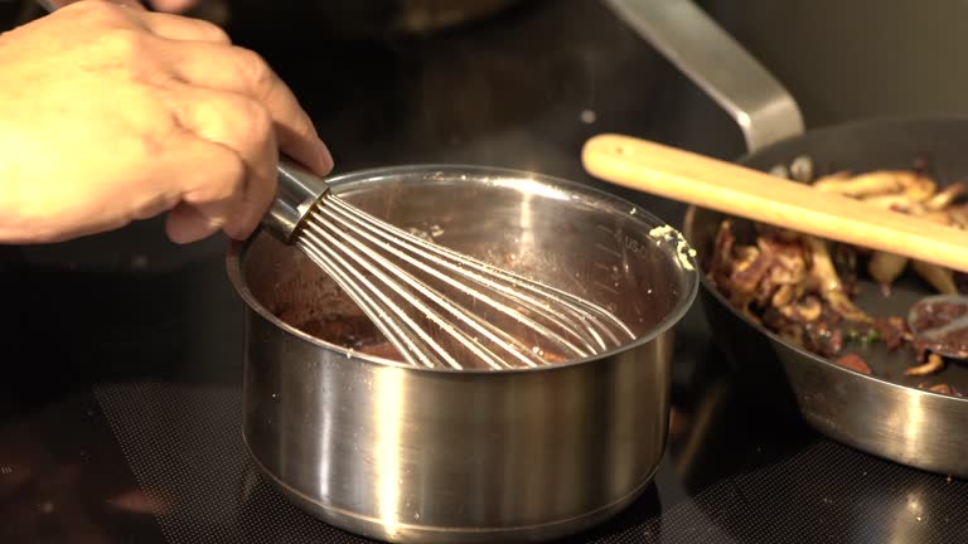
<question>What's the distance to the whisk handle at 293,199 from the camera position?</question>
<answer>about 67.0 centimeters</answer>
